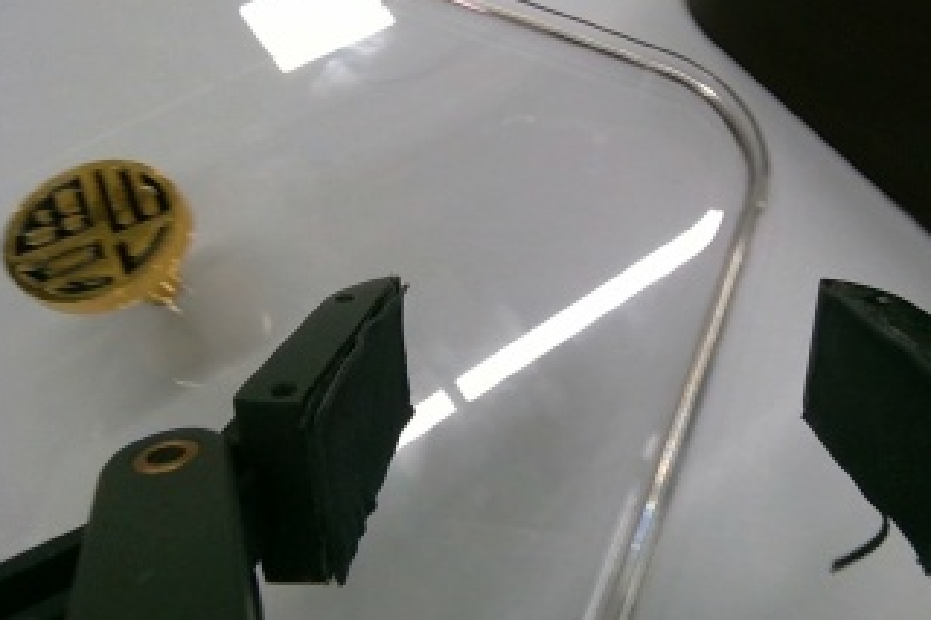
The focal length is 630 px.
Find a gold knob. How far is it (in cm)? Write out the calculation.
Position in the image: (94, 234)
Opposite edges: (4, 237), (190, 237)
Apparent span = 190 − 4 = 186 px
Actual span ≈ 3.4 cm
Distance = focal length × actual span ÷ apparent span = 630 × 3.4 ÷ 186 = 11.5 cm
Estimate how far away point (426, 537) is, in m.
0.14
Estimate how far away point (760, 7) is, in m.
0.18
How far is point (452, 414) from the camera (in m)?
0.15
